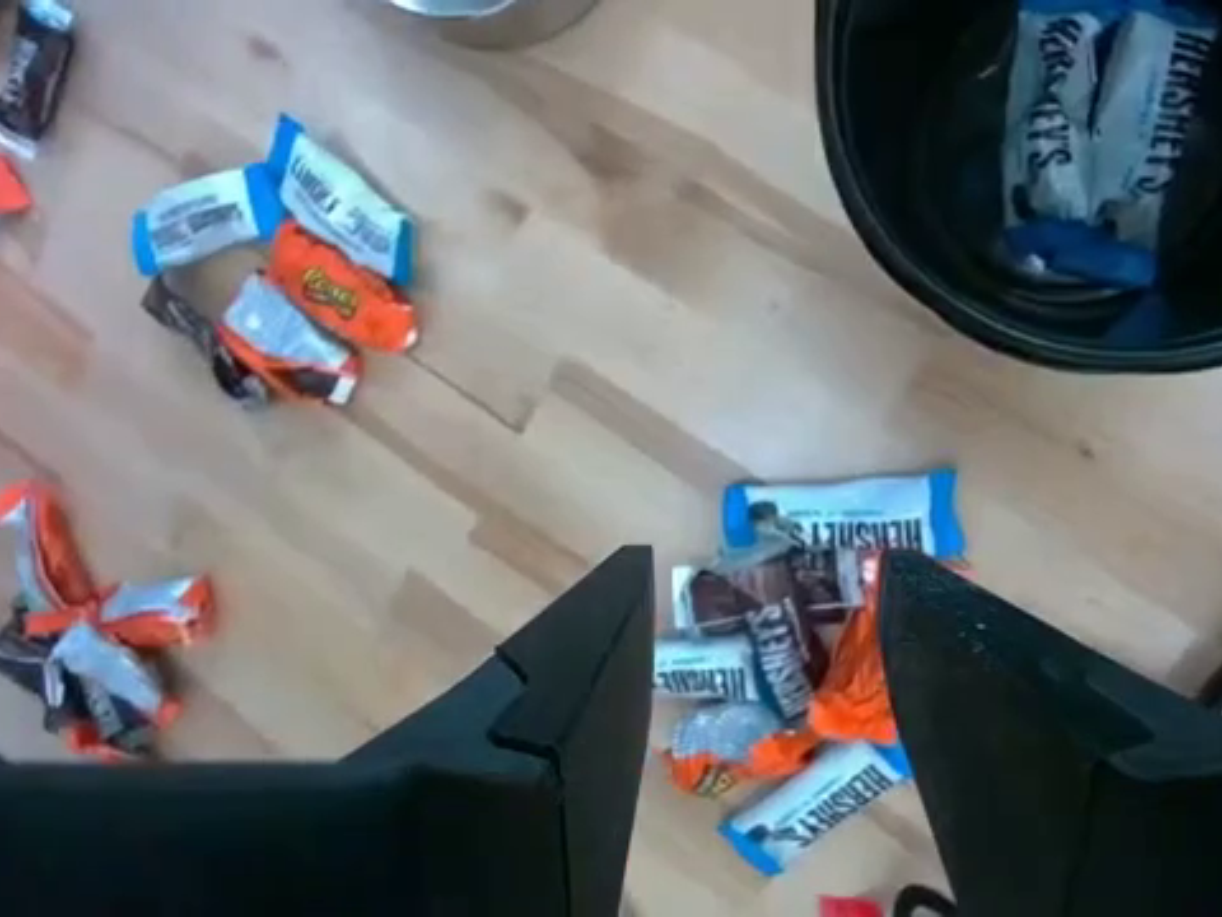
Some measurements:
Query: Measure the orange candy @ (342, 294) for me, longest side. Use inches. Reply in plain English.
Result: 3.0 inches end to end.
